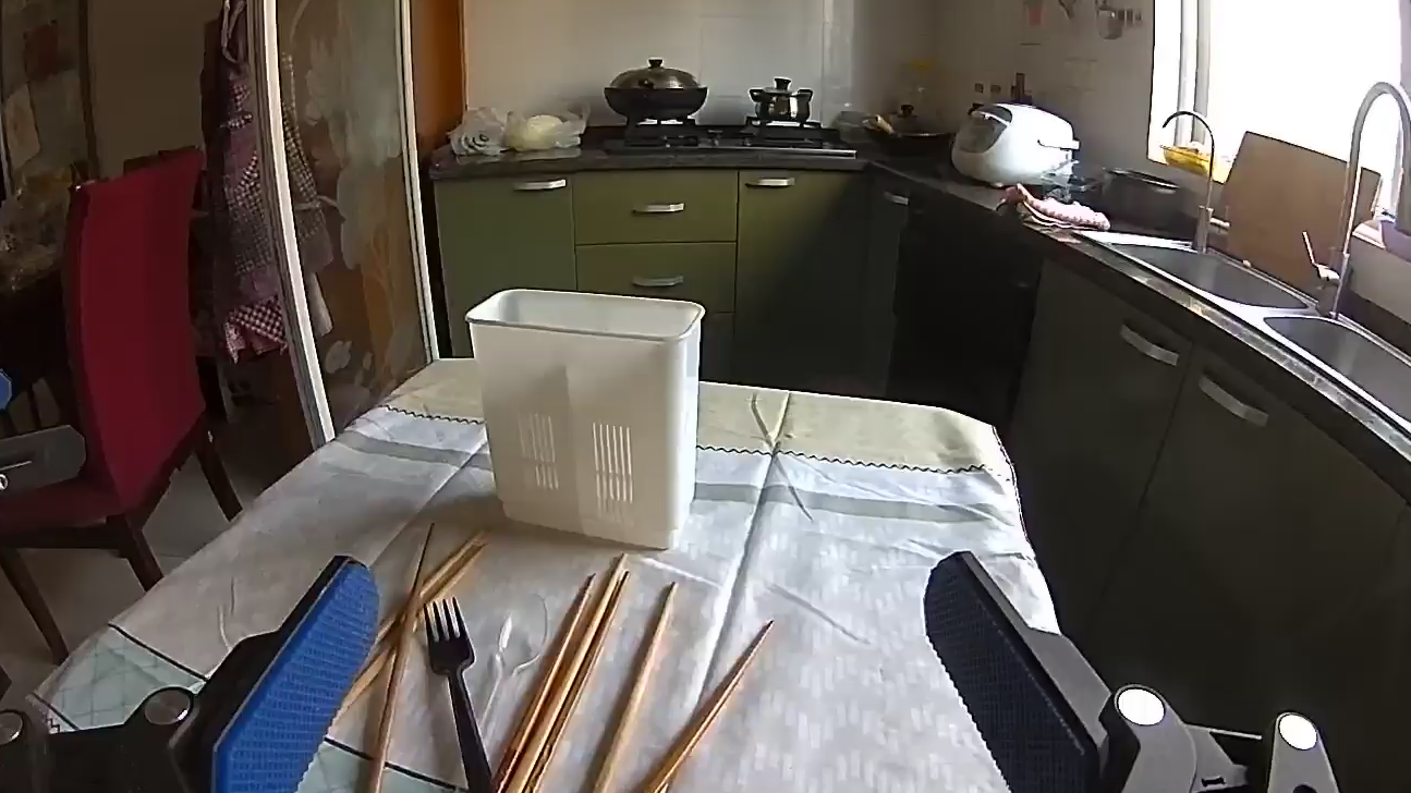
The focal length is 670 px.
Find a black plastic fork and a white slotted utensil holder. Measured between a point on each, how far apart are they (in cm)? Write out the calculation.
Black plastic fork: pixel (463, 707), depth ~ 31.8 cm
White slotted utensil holder: pixel (587, 416), depth ~ 41.6 cm
Difference in the image plane ~ 16.3 cm
Depth difference = 41.6 - 31.8 = 9.8 cm
Straight-line distance = sqrt(difference in the image plane**2 + depth difference**2) = sqrt(16.3**2 + 9.8**2) = 19.0 cm
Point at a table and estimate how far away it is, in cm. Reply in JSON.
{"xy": [866, 643], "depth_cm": 36.2}
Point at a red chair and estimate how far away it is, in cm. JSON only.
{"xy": [125, 339], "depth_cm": 91.3}
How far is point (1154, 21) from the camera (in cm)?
111.1
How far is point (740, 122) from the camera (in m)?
2.273
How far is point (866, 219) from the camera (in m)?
1.891
